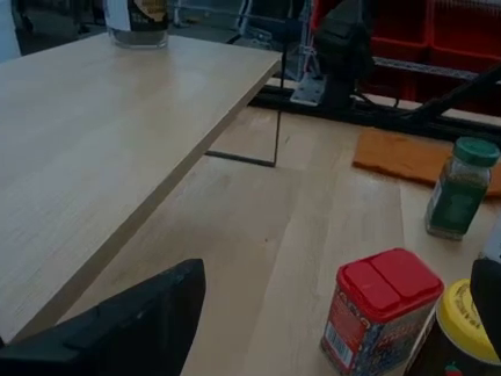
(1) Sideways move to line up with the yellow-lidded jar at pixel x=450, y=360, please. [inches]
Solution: 2.6 in right
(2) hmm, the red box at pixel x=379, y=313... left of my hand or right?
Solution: right
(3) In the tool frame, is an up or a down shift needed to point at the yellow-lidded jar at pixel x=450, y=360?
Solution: down
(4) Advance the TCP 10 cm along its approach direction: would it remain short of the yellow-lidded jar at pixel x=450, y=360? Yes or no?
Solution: no
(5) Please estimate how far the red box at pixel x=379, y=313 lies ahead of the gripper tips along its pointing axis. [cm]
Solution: 9.5 cm
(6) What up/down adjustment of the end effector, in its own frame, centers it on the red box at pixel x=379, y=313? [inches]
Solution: 3.1 in down
